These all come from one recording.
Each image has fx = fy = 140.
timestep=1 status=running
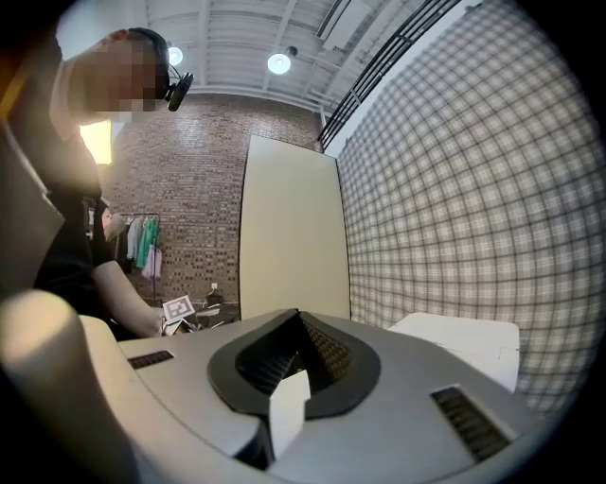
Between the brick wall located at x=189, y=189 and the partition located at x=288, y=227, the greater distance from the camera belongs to the brick wall.
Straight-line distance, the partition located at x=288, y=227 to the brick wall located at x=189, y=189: 2.20 meters.
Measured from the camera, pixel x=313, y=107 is 3.39 meters away.
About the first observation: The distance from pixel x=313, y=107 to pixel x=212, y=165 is 3.54 meters.
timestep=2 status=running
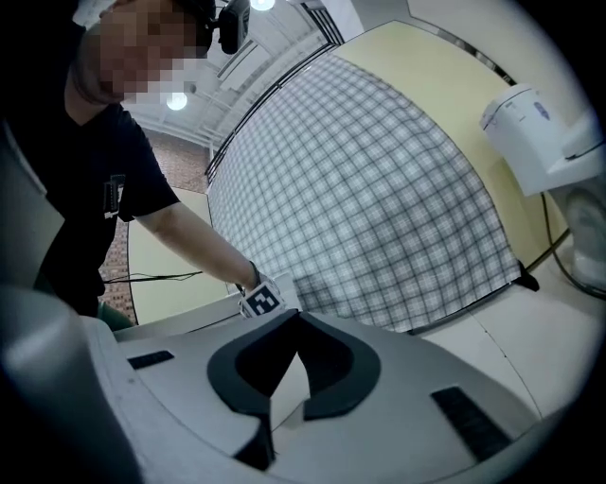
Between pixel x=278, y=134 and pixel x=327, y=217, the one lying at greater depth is pixel x=278, y=134.
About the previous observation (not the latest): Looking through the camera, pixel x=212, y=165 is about 2.17 meters away.
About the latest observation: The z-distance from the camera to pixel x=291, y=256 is 0.75 meters.
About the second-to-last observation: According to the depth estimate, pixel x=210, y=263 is 1.92 meters from the camera.
